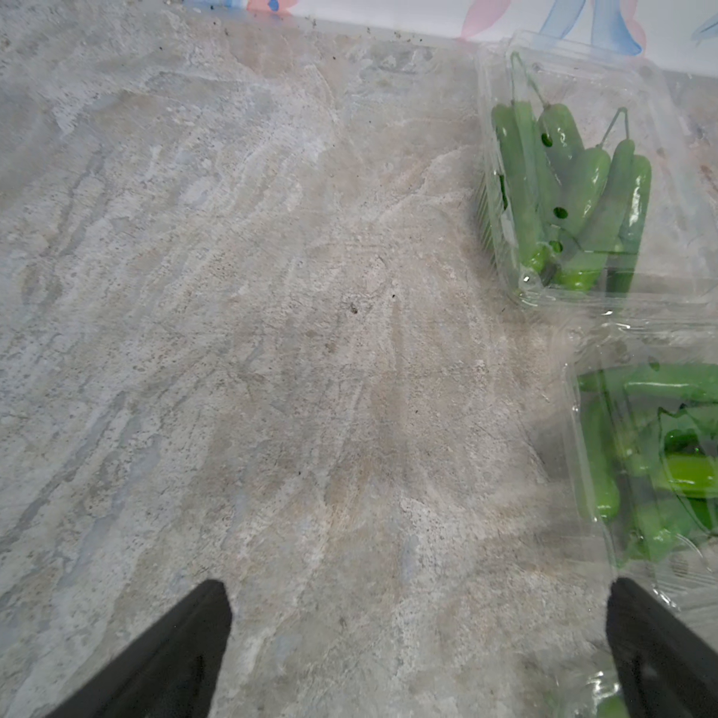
tool-frame planar fingertip move to the container at pixel 569,237: 0.090 m to the right and 0.044 m up.
claw tip to the curved green pepper at pixel 697,382 distance: 0.204 m.
TCP approach distance the container at pixel 569,237: 0.184 m.
